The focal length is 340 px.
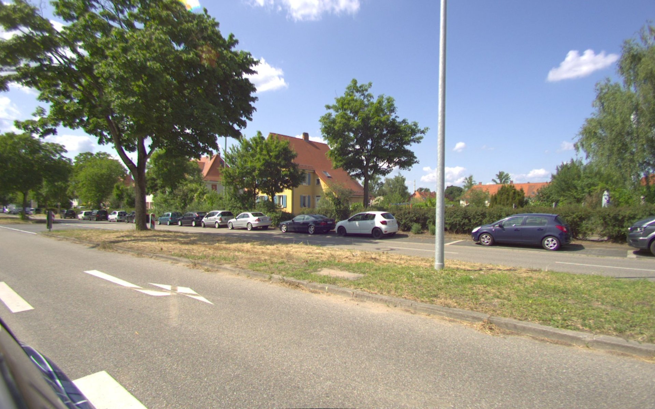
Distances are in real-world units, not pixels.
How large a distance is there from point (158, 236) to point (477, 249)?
13.7 meters

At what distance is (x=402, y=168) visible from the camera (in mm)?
26192

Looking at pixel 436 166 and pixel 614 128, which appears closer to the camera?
pixel 436 166

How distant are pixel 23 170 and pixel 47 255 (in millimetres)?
37286

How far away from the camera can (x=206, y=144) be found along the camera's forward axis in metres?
15.4

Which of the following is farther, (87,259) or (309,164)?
(309,164)

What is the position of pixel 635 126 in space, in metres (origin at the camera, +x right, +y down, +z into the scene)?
(19.03, -4.51, 20.68)

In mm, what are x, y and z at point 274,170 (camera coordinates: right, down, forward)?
(-4419, -2964, 31585)

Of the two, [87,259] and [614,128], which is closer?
[87,259]

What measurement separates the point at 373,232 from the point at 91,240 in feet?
44.8

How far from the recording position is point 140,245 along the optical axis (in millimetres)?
11603

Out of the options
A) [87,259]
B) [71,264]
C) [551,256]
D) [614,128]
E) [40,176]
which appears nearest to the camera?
[71,264]

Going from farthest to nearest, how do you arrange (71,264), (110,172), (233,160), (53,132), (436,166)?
(110,172) → (233,160) → (53,132) → (71,264) → (436,166)

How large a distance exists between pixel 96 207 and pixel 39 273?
6774 centimetres

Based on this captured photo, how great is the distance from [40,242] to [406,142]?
19.5 m

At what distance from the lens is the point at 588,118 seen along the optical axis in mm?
26028

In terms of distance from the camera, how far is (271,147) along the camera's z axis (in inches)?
1186

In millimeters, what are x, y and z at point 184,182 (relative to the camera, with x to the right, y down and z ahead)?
(-16324, -2396, 40308)

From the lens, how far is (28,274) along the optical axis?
7472 mm

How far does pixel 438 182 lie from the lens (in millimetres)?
6863

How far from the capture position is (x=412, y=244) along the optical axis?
15.9m

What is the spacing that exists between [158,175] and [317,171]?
762 inches

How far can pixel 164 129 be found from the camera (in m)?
17.2
